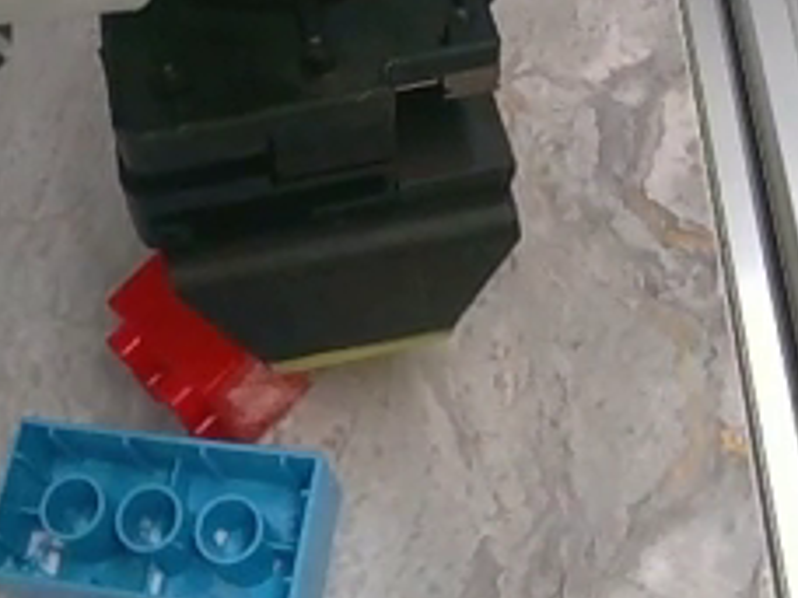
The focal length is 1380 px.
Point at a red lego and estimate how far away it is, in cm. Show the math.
Position in the image: (222, 393)
Edges: (115, 292), (272, 426)
Size in pixels = sqrt((272 - 115)**2 + (426 - 292)**2) = 206 px
Real size ~ 4.2 cm
Depth = focal length * real size / size in pixels = 1380 * 4.2 / 206 = 28.1 cm
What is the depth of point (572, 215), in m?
0.30
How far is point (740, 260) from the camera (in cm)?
28.7
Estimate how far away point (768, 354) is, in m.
0.27
